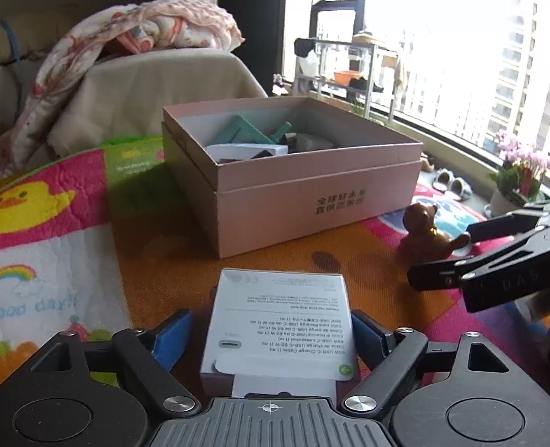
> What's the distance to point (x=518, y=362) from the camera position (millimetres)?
136 mm.
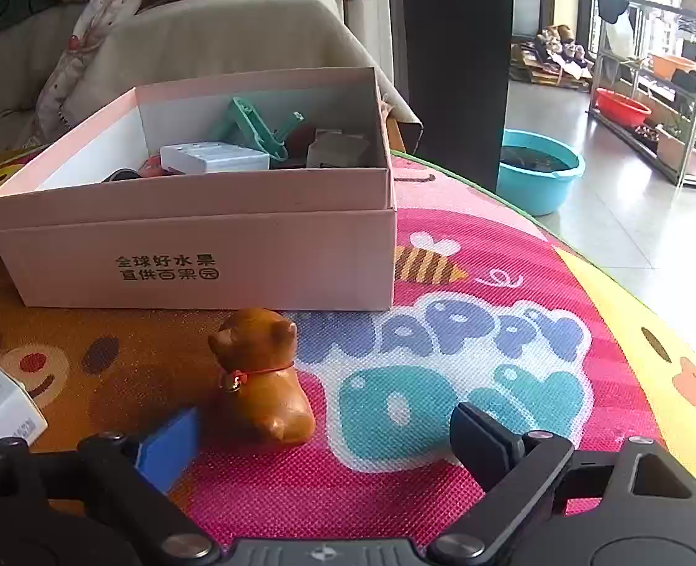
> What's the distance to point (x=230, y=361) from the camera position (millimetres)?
149 mm.
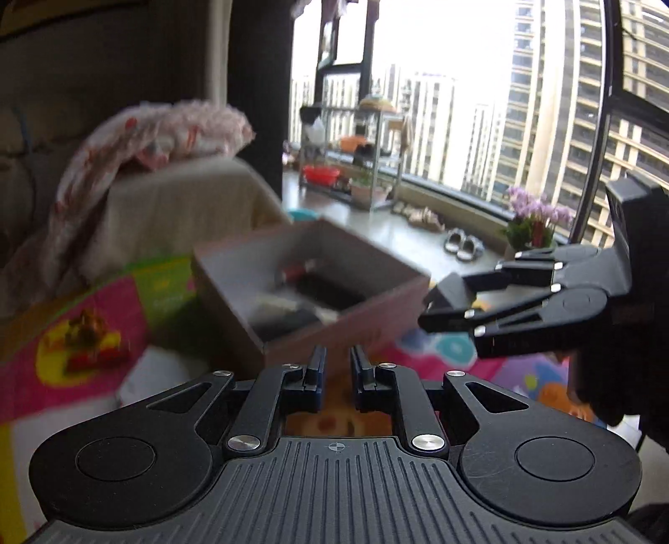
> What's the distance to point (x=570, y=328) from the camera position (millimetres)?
106 mm.
